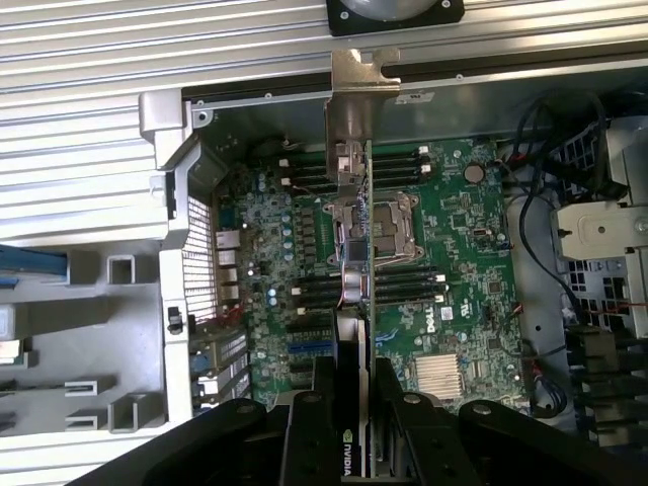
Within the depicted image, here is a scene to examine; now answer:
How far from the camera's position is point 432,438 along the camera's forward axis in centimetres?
8.9

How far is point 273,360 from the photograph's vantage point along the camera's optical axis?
41.8cm

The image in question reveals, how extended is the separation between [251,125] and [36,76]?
335 mm

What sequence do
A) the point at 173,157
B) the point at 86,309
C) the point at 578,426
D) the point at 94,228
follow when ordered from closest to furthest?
the point at 173,157, the point at 578,426, the point at 86,309, the point at 94,228

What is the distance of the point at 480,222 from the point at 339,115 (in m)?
0.320

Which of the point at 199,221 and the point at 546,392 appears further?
the point at 546,392

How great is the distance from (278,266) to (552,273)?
292mm

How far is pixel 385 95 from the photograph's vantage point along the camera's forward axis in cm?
14.1

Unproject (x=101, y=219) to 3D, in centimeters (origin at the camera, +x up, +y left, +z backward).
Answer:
(3.2, 25.8, -45.9)

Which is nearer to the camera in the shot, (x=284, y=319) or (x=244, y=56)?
(x=284, y=319)

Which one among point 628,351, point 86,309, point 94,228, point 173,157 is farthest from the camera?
point 94,228

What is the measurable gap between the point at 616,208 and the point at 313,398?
345 millimetres

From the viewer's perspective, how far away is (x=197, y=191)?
33.4 cm

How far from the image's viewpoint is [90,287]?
0.446 meters

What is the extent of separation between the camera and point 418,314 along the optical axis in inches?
16.42

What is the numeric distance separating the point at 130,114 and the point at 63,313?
239 millimetres

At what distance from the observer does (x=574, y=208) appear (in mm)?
342

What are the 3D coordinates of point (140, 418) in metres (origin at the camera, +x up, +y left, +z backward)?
(-0.174, 0.187, -0.402)

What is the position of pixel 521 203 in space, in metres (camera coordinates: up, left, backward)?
(0.048, -0.212, -0.428)

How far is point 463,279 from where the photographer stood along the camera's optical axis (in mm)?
418

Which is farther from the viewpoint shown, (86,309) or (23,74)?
(23,74)

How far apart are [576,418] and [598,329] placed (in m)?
0.087

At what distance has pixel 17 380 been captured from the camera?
0.440m
